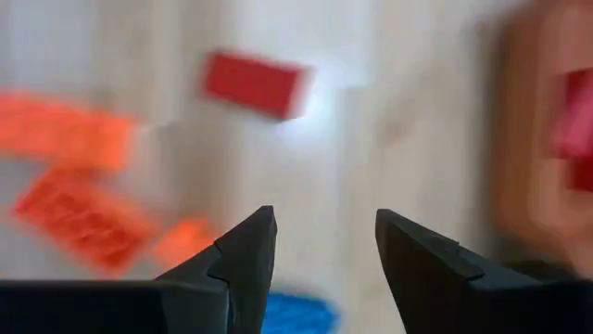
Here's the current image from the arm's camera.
Q1. Were the wrist camera rolled upside down about its lens axis, would the studded orange plastic block near (54, 131) show up to the left or right of the red block near (250, 82)?
A1. Right.

Q2. With x increasing to the right across the image, is the x-coordinate of the studded orange plastic block near (54, 131) greater than that of the red block near (250, 82)?
A2. No.

